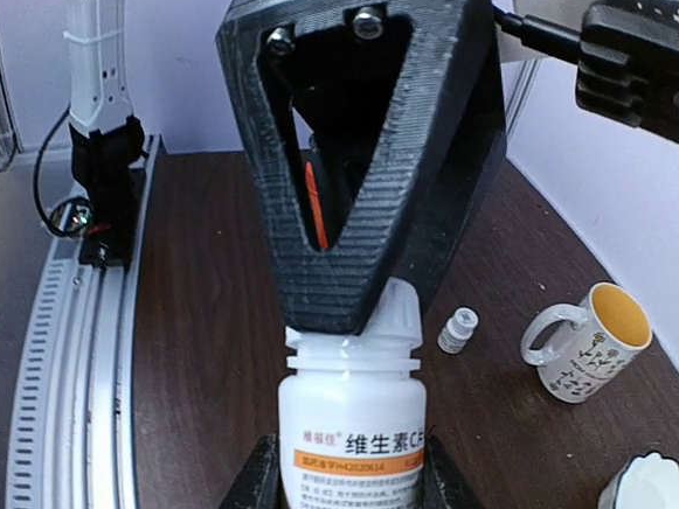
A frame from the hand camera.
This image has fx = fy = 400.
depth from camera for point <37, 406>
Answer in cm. about 28 centimetres
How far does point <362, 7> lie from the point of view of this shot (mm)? about 70 millimetres
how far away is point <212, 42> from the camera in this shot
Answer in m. about 0.55 metres
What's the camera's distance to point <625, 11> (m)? about 0.06 metres
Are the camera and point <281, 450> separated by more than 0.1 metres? no
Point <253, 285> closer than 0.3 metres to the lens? no
